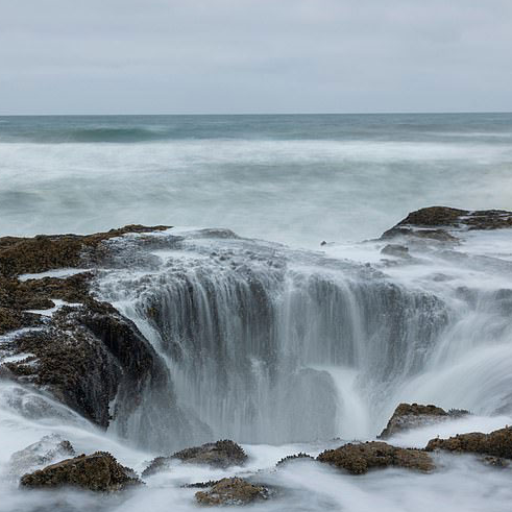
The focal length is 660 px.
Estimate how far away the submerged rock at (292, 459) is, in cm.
414.8
